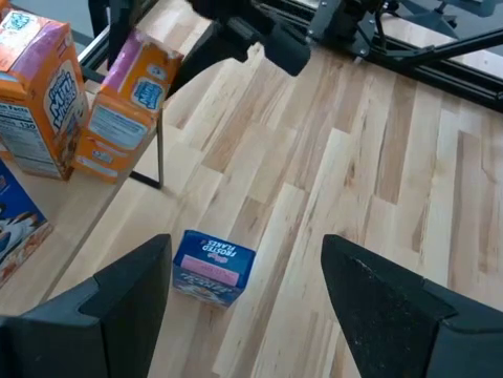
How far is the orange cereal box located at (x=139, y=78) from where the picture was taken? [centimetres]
24.3 centimetres.
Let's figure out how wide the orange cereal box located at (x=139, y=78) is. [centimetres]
4.3 centimetres.
